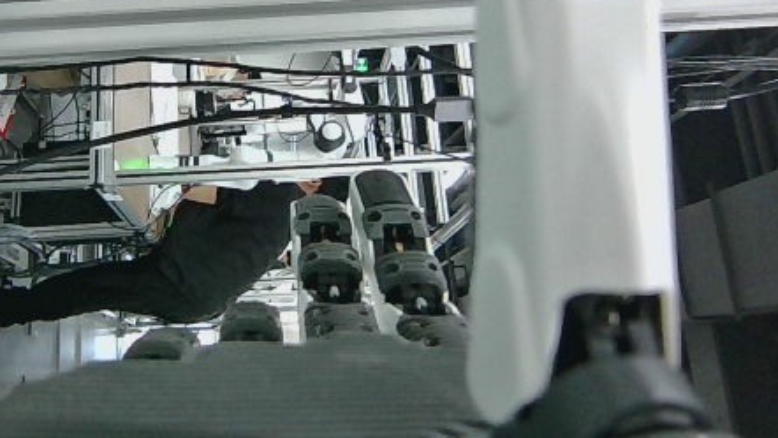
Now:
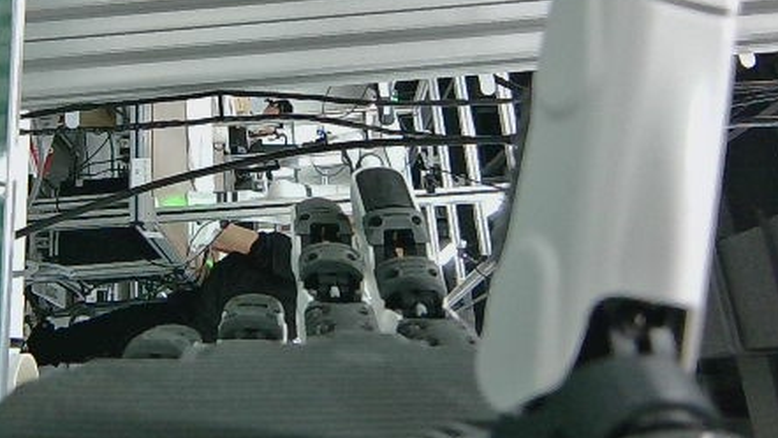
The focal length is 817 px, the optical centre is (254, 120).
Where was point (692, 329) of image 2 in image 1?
on the gripper
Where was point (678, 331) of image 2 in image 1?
on the gripper
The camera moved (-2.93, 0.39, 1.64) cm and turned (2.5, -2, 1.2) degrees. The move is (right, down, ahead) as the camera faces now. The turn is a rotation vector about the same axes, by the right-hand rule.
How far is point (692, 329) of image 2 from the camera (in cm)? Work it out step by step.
In image 1: it moves with the camera, so can't triangulate
Depth ≈ 6.3 cm
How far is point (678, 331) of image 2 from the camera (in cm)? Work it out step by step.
In image 1: it moves with the camera, so can't triangulate
Depth ≈ 6.2 cm
